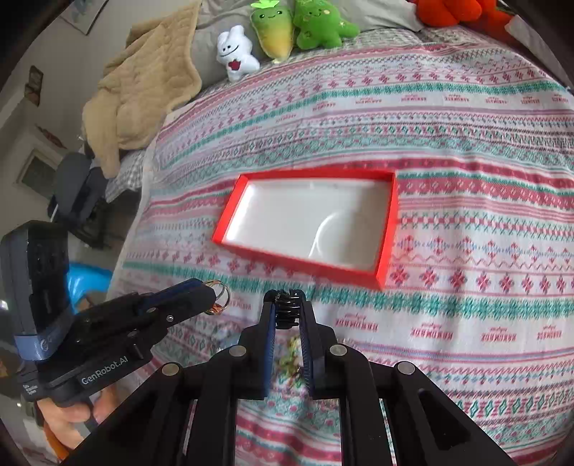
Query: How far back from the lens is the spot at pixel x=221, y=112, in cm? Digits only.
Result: 41.3
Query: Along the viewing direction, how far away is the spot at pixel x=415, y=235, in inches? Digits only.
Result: 7.3
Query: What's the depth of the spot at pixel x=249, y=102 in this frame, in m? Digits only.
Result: 0.373
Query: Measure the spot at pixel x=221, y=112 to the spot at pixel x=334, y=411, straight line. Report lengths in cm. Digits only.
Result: 56.2
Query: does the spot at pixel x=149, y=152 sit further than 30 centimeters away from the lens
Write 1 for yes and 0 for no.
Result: 1
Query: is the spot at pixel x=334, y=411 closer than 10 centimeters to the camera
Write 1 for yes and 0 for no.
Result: 0
